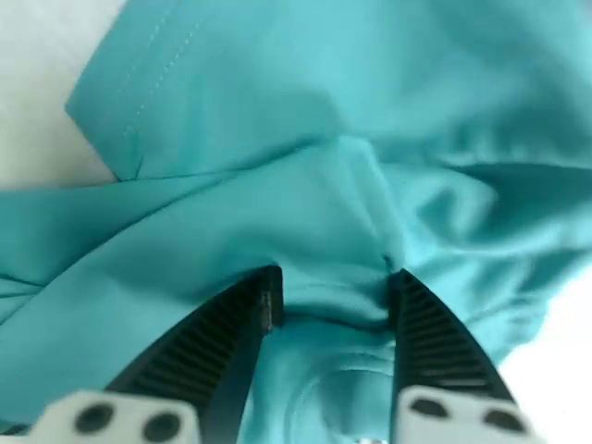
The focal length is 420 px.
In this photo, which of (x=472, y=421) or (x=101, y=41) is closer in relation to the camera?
(x=472, y=421)

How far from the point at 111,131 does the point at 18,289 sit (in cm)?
6.5

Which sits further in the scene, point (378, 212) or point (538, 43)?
point (378, 212)

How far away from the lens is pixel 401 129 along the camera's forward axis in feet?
0.362

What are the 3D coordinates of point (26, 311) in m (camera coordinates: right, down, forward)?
(-0.092, 0.029, 0.137)

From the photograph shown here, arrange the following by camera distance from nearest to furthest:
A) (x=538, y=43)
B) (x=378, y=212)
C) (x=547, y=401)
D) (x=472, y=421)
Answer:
(x=472, y=421)
(x=538, y=43)
(x=378, y=212)
(x=547, y=401)

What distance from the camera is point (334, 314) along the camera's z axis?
0.135 meters

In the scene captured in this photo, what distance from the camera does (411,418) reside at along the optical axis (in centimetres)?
7.2

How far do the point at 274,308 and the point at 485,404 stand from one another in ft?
0.218

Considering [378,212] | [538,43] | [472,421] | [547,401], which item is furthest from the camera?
[547,401]

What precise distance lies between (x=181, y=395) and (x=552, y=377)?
14.6 centimetres

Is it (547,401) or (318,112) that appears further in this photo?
(547,401)

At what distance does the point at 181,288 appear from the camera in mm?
135

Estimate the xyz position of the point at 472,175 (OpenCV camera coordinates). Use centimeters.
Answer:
(4.5, -1.3, 11.3)

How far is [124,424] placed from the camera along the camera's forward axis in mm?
70

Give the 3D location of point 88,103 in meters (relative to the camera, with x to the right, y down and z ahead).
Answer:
(-0.059, -0.033, 0.115)

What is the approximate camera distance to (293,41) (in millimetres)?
104

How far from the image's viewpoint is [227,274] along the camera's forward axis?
0.435 feet

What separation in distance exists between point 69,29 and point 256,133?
0.174 feet

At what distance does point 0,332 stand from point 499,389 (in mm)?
151

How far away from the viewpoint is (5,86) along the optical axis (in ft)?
0.374

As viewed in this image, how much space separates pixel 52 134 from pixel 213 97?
0.049 metres

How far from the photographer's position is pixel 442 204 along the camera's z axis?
11.7 centimetres
